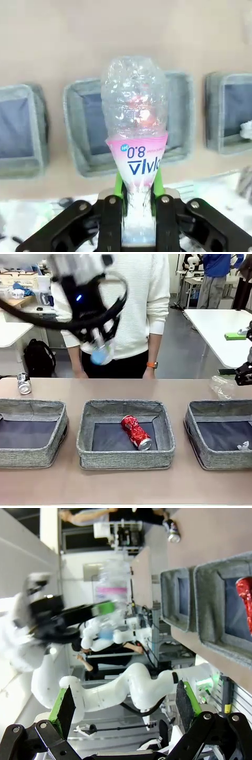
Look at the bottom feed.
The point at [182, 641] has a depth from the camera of 858 mm.
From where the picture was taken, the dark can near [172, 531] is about 731 mm away.
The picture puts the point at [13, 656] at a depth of 428 mm.
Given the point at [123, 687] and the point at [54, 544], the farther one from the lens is the point at [54, 544].
